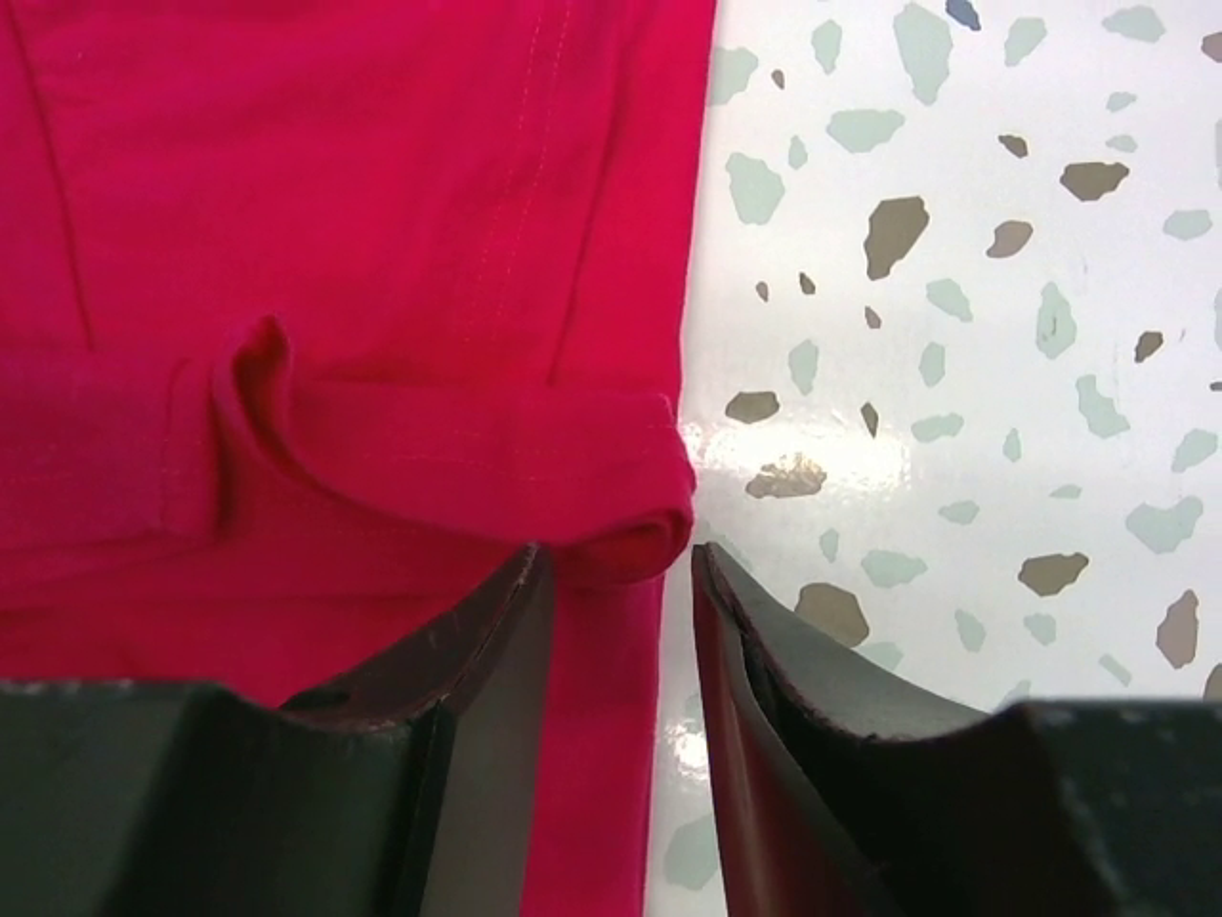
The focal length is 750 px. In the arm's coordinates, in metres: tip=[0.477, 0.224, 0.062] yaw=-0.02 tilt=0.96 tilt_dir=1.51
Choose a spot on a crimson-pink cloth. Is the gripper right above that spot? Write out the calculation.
Crimson-pink cloth: pixel (346, 258)
Going straight down, the gripper lands at: (617, 559)
Offset right in the picture ≈ -0.063 m
Offset up in the picture ≈ 0.071 m
Picture right, in the arm's axes = (cos(yaw), sin(yaw)) = (cos(-0.02), sin(-0.02)) = (1.000, -0.020)
Picture up, in the arm's axes = (-sin(yaw), cos(yaw)) = (0.020, 1.000)
Move = offset right · picture right + offset up · picture up = -0.063 · (1.000, -0.020) + 0.071 · (0.020, 1.000) = (-0.062, 0.072) m
New position = tip + move = (0.477, 0.224) + (-0.062, 0.072) = (0.415, 0.296) m
Distance to move = √((-0.062)² + 0.072²) = 0.095 m
Lined up (within 0.02 m)? 0.095 ≥ 0.02, so no
